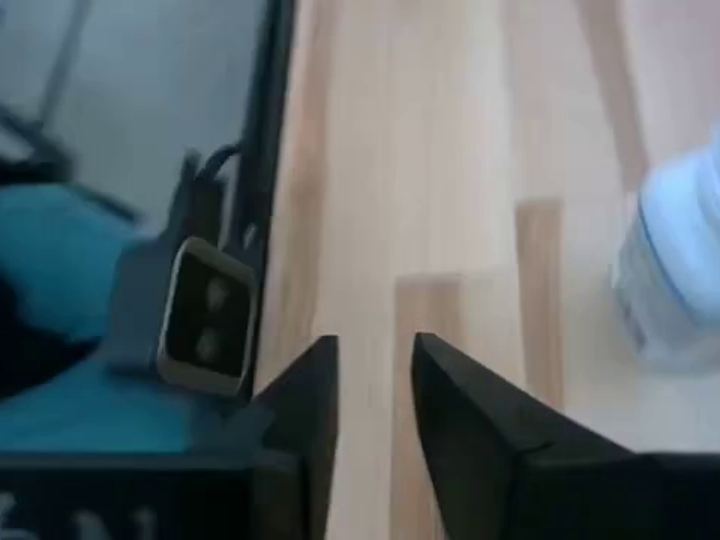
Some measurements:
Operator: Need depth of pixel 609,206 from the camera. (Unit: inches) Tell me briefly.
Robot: Pixel 609,206 appears at a camera distance of 6.6 inches.
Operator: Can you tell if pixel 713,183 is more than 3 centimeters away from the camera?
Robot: Yes.
